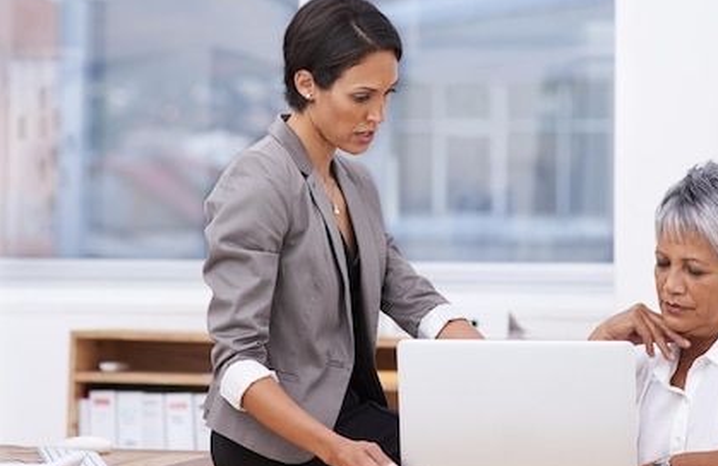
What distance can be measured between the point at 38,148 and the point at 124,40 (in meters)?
0.60

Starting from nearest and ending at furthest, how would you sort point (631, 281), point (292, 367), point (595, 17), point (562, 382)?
point (562, 382) → point (292, 367) → point (631, 281) → point (595, 17)

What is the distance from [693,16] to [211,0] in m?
2.30

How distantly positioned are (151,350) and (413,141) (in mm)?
1495

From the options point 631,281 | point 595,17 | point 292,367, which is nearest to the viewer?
point 292,367

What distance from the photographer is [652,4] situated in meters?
4.15

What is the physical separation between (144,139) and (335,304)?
13.0ft

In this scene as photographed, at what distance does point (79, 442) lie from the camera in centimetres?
271

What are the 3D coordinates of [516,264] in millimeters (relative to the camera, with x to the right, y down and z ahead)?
(575, 116, 5021)

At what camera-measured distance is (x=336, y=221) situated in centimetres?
244

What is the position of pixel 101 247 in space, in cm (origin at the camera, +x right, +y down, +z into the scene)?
(-106, 6, 566)

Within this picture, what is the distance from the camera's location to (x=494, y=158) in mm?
5588

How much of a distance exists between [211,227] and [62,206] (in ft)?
12.3

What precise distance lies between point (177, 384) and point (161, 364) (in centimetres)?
17

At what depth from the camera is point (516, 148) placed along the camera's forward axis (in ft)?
18.1

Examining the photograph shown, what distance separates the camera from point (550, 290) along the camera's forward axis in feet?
16.2

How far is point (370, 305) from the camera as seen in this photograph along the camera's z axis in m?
2.51

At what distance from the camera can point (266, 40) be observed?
214 inches

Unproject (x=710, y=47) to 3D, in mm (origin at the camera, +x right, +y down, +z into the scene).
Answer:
(1052, -557, 4100)

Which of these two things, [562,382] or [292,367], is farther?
[292,367]

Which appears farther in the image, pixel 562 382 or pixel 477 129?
pixel 477 129

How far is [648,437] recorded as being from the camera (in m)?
2.53

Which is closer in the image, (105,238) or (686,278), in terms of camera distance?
(686,278)
